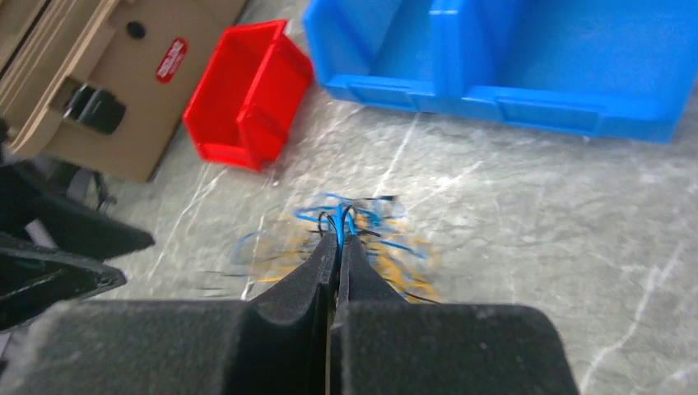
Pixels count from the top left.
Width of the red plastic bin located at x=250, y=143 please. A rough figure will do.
13 cm.
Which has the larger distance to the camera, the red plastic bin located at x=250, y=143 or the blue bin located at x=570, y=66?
The red plastic bin.
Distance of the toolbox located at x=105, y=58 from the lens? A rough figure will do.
48 cm.
